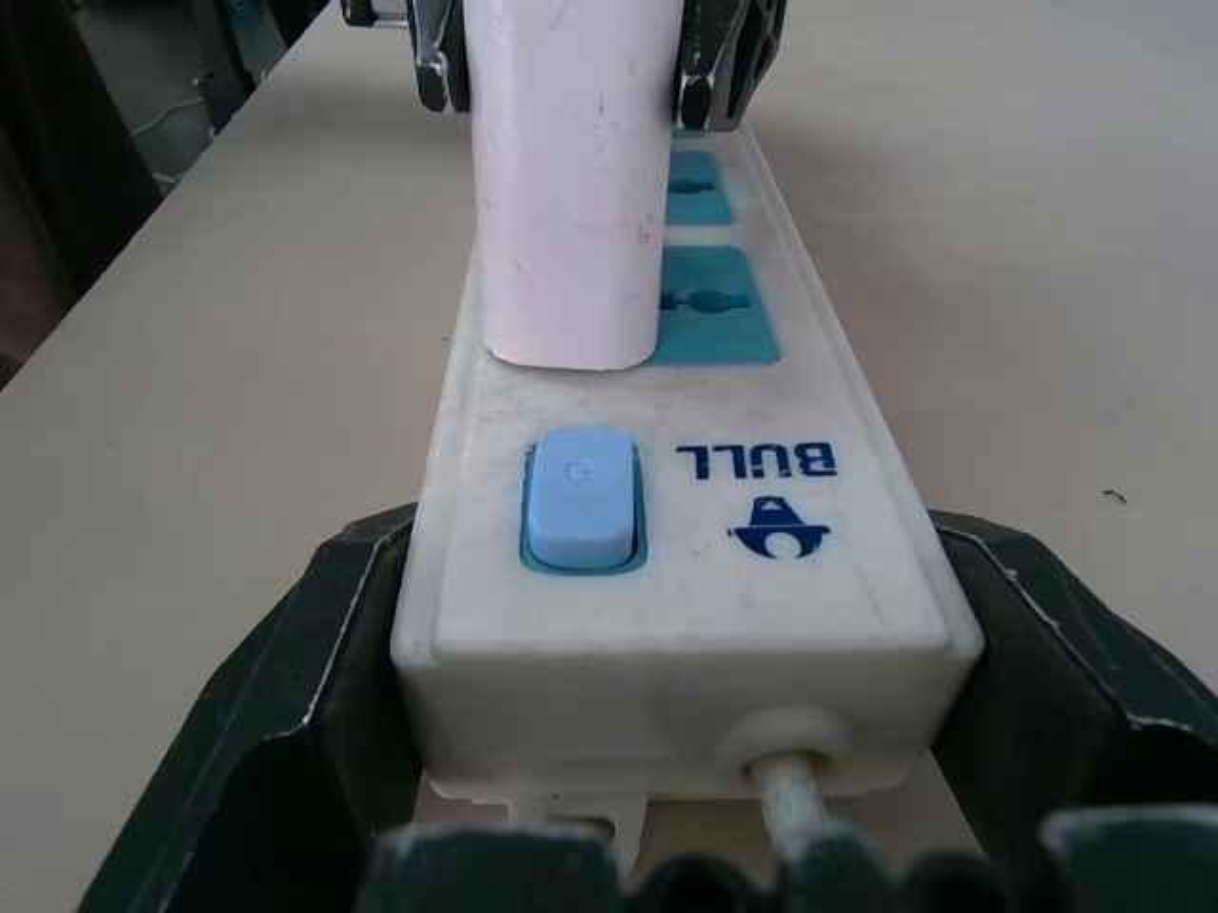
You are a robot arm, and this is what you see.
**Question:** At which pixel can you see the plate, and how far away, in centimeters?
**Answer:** plate not visible

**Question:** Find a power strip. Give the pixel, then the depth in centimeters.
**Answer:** (798, 571), 7.3 centimetres

